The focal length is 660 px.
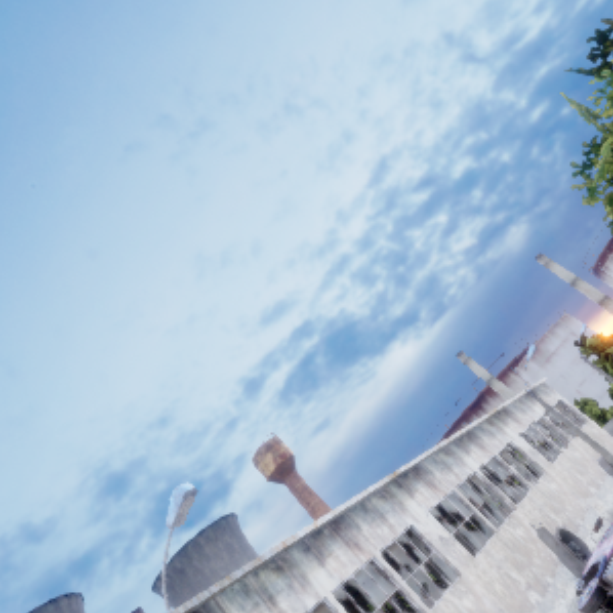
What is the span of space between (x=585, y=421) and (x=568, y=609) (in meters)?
31.2

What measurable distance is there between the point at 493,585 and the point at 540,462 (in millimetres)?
17232

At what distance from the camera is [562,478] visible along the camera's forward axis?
154ft

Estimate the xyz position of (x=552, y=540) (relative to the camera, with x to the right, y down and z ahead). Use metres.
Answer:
(8.41, 8.05, 26.65)

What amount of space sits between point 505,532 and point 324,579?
14.4m

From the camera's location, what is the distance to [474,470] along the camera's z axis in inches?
1575

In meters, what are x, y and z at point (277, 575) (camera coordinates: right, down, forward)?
(-1.27, 8.78, 23.61)

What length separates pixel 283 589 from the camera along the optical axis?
23274 mm

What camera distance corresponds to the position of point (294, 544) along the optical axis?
82.7 ft

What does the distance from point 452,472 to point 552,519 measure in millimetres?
6944

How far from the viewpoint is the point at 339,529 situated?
2778cm

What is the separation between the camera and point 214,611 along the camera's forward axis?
20.7 m

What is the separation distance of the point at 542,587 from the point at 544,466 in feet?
45.9

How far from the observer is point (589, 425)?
61.2 metres

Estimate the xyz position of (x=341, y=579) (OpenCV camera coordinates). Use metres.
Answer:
(0.89, 9.47, 25.51)

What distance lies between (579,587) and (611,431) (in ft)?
203

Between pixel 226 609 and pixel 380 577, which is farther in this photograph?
pixel 380 577

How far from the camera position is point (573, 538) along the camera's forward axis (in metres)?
39.2

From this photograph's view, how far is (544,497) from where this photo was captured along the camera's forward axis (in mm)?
42746
